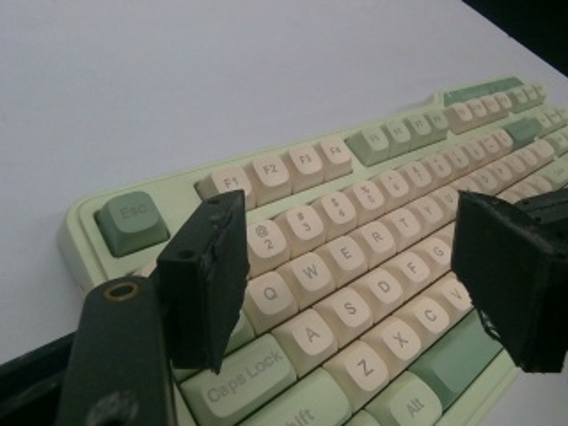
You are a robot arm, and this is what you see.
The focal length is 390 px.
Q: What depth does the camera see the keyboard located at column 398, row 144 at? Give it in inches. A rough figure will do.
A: About 8in from the camera.
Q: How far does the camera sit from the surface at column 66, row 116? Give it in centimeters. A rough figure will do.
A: 21cm or so.
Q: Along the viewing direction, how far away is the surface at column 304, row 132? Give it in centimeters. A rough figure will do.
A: That's 25cm.
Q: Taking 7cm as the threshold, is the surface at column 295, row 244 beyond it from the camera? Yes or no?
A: Yes.
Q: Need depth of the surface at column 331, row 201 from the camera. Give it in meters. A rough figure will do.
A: Roughly 0.16m from the viewpoint.
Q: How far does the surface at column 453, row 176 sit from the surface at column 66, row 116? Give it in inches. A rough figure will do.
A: Just about 8in.
